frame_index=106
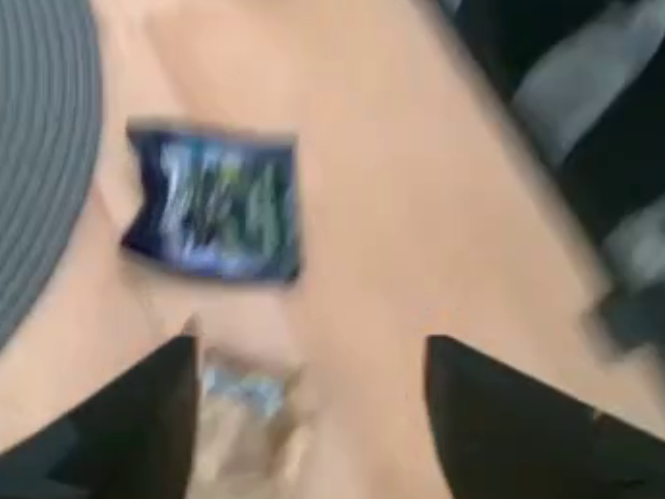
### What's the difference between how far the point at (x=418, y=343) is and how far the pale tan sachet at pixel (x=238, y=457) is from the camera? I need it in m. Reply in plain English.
The extra depth of the point at (x=418, y=343) over the pale tan sachet at pixel (x=238, y=457) is 0.042 meters.

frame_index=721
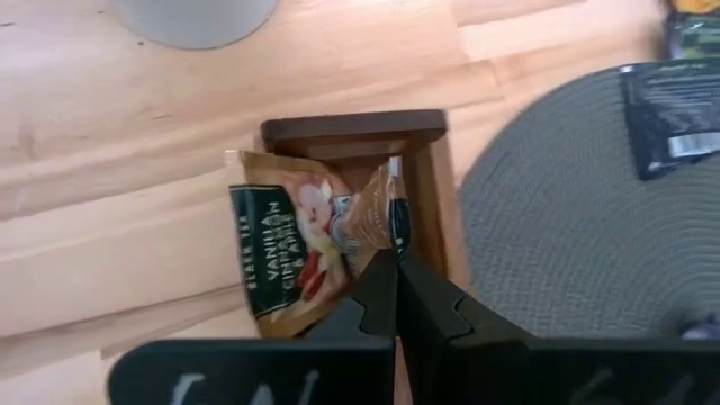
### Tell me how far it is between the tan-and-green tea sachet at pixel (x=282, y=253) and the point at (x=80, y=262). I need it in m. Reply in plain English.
The Euclidean distance from the tan-and-green tea sachet at pixel (x=282, y=253) to the point at (x=80, y=262) measures 0.113 meters.

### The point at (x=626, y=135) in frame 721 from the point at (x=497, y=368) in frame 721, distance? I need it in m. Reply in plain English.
The real-world distance between the point at (x=626, y=135) in frame 721 and the point at (x=497, y=368) in frame 721 is approximately 0.246 meters.

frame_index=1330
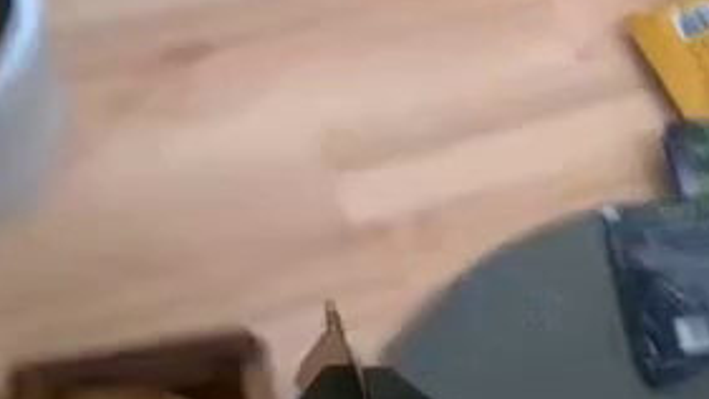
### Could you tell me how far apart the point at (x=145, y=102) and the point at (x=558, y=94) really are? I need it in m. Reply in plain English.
As the crow flies, the point at (x=145, y=102) to the point at (x=558, y=94) is 0.176 meters.

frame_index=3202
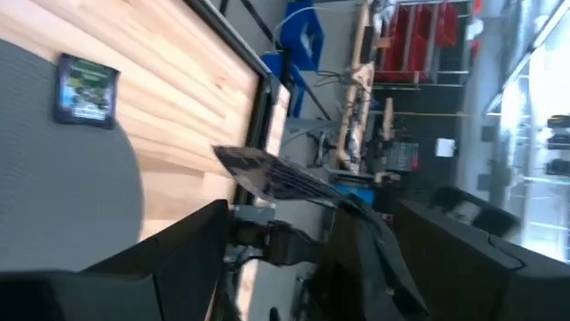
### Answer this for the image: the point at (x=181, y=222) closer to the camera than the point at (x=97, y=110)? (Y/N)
Y

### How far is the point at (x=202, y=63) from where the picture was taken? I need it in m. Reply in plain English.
Relative to the camera, the point at (x=202, y=63) sits at a depth of 0.521 meters.

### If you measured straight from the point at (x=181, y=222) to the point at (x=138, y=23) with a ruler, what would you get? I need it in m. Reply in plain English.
The direct distance between the point at (x=181, y=222) and the point at (x=138, y=23) works out to 0.409 meters.

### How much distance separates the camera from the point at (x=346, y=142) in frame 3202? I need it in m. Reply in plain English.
The point at (x=346, y=142) in frame 3202 has a depth from the camera of 2.031 meters.

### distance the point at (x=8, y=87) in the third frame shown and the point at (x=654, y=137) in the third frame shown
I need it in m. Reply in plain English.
Taking depth into account, the point at (x=8, y=87) in the third frame shown and the point at (x=654, y=137) in the third frame shown are 0.264 meters apart.

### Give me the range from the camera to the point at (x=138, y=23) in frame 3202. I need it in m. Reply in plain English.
The point at (x=138, y=23) in frame 3202 lies at roughly 0.396 meters from the camera.

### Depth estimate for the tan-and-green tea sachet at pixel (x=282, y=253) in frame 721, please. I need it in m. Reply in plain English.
The tan-and-green tea sachet at pixel (x=282, y=253) in frame 721 lies at roughly 0.126 meters from the camera.

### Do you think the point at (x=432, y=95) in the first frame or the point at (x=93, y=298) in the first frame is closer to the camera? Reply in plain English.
The point at (x=432, y=95) in the first frame and the point at (x=93, y=298) in the first frame differ in depth, and the closer of them is the point at (x=93, y=298) in the first frame.

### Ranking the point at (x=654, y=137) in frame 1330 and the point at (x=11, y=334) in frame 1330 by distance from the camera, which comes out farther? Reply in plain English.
Between the point at (x=654, y=137) in frame 1330 and the point at (x=11, y=334) in frame 1330, the more distant from the lens is the point at (x=654, y=137) in frame 1330.

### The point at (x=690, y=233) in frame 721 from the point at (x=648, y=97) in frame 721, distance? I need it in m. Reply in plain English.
The real-world distance between the point at (x=690, y=233) in frame 721 and the point at (x=648, y=97) in frame 721 is approximately 0.089 meters.

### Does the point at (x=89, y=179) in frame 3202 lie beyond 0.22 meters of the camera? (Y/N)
Y

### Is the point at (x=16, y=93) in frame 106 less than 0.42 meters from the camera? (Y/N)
Y

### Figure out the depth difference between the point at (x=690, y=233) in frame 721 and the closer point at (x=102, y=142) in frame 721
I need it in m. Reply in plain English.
The point at (x=690, y=233) in frame 721 is more remote from the camera than the point at (x=102, y=142) in frame 721 by 0.049 meters.

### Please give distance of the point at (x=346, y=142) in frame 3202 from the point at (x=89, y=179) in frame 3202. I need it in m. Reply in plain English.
Taking depth into account, the point at (x=346, y=142) in frame 3202 and the point at (x=89, y=179) in frame 3202 are 1.808 meters apart.

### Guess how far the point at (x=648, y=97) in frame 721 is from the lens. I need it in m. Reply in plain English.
The camera depth at the point at (x=648, y=97) in frame 721 is 0.223 meters.

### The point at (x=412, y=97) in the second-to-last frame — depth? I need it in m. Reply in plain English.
The distance from the camera to the point at (x=412, y=97) in the second-to-last frame is 0.349 meters.

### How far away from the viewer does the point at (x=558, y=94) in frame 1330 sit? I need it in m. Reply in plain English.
Along the camera's viewing axis, the point at (x=558, y=94) in frame 1330 is 0.365 meters out.

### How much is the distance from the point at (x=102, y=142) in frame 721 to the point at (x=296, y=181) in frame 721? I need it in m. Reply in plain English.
The Euclidean distance from the point at (x=102, y=142) in frame 721 to the point at (x=296, y=181) in frame 721 measures 0.110 meters.

